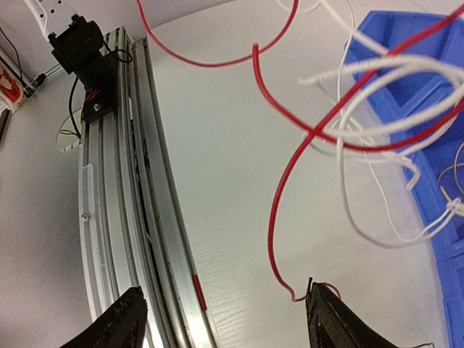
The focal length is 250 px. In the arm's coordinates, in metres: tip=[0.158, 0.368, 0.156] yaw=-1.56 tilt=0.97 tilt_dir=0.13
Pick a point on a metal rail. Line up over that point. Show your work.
Metal rail: pixel (138, 181)
Spot straight below the gripper: (253, 298)
Gap right in the picture: about -0.145 m
Gap up in the picture: about 0.148 m
Picture right, in the arm's axes = (cos(yaw), sin(yaw)) = (cos(-1.56), sin(-1.56)) = (0.011, -1.000)
Picture up, in the arm's axes = (-sin(yaw), cos(yaw)) = (1.000, 0.011)
Move = gap right * picture right + gap up * picture up = -0.145 * (0.011, -1.000) + 0.148 * (1.000, 0.011) = (0.146, 0.147) m
Goal = tip + move = (0.158, 0.368) + (0.146, 0.147) = (0.304, 0.515) m
Distance to move = sqrt(0.146^2 + 0.147^2) = 0.207 m
Already lined up (within 0.02 m)? 0.207 >= 0.02, so no
